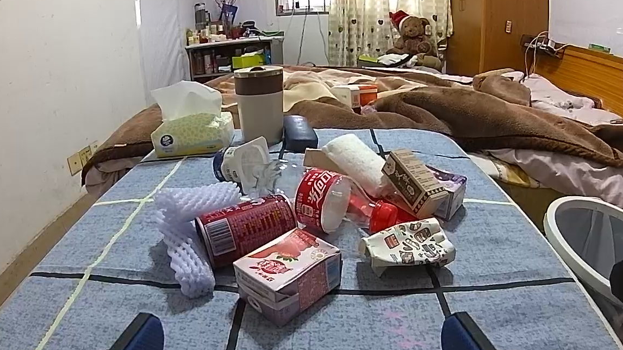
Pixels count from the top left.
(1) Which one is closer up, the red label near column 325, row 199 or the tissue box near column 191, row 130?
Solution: The red label
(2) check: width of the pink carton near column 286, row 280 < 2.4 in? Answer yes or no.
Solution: No
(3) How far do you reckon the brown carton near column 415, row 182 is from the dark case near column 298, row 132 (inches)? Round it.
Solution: 11 in
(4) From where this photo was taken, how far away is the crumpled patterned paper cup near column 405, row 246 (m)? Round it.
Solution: 0.27 m
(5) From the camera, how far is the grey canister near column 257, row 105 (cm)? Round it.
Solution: 53 cm
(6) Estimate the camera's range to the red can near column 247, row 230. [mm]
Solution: 280 mm
